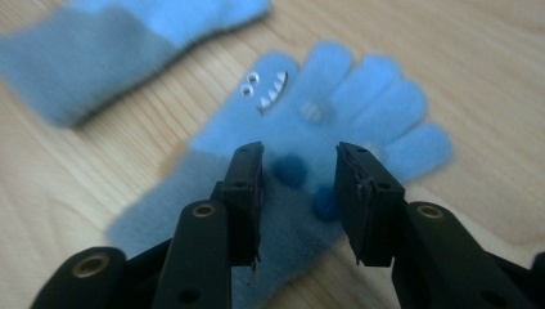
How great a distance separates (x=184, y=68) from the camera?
138 millimetres

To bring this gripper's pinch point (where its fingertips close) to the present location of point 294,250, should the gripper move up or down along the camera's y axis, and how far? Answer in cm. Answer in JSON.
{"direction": "down", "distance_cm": 3.1}

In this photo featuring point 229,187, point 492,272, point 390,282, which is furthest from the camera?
point 390,282

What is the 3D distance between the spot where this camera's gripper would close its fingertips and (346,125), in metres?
0.03

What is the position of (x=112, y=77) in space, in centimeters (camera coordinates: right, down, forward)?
(-6.9, -3.3, 12.1)

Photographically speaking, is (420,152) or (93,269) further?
(420,152)

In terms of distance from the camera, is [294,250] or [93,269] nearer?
[93,269]

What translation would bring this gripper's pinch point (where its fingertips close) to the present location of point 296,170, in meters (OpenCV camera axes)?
(0.000, -0.001, -0.011)

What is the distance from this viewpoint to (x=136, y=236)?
11.0 centimetres

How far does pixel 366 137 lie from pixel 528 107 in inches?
3.08

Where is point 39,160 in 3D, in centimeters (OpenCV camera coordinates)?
(-10.3, 0.3, 12.2)

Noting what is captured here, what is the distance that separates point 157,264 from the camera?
0.209ft

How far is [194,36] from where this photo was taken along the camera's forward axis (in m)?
0.13

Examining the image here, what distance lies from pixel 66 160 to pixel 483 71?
0.20m

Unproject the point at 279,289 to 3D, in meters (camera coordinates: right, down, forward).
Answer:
(0.003, 0.050, 0.104)

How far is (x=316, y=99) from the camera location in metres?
0.12

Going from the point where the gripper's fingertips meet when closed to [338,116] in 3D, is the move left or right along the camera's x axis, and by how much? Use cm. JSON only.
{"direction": "right", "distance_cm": 1.9}

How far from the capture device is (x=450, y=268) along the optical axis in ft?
0.17

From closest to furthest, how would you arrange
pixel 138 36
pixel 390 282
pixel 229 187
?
pixel 229 187, pixel 390 282, pixel 138 36

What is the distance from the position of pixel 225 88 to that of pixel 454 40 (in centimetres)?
11.8

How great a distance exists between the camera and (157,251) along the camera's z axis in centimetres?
6.5

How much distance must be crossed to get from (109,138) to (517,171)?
178mm

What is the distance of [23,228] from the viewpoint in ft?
0.37

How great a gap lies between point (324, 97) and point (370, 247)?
0.07 meters

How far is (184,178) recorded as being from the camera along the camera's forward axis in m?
0.11

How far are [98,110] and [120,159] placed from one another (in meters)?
0.03

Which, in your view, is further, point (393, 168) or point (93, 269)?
point (393, 168)
